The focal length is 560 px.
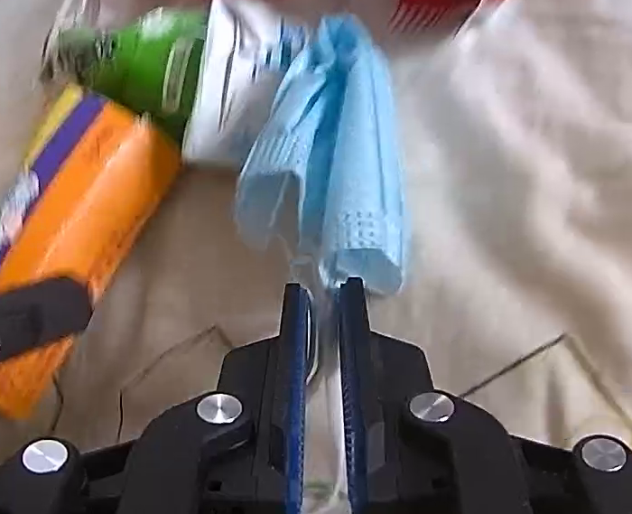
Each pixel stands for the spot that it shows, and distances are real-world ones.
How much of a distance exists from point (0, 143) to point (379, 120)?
0.635ft

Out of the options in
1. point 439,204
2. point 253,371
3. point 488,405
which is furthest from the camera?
point 439,204

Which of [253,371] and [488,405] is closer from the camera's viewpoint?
[253,371]

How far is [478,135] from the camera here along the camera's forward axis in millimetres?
149

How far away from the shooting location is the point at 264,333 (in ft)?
0.496

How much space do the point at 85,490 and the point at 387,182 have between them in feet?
0.280

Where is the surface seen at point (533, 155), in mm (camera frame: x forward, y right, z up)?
(141, 59, 26)

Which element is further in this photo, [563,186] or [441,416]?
[563,186]

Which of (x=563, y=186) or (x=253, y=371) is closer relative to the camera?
(x=253, y=371)

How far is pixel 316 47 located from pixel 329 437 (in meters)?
0.101

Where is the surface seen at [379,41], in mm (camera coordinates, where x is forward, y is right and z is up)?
(171, 21, 70)

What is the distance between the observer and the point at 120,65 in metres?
0.163

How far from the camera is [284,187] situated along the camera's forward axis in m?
0.121

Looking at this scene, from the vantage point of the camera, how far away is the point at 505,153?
14.4 centimetres

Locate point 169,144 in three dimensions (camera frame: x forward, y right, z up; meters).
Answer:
(0.166, -0.046, 0.034)

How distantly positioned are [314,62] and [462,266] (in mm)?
65

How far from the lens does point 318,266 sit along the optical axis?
0.118 m

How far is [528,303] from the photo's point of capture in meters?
0.130

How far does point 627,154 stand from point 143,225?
146 millimetres

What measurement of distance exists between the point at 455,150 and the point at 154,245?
0.320 ft

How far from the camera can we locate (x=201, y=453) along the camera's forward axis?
7.3 centimetres

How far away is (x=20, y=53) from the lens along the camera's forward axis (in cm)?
25.0

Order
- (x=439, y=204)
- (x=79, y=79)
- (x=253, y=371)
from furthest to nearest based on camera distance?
(x=79, y=79) > (x=439, y=204) > (x=253, y=371)
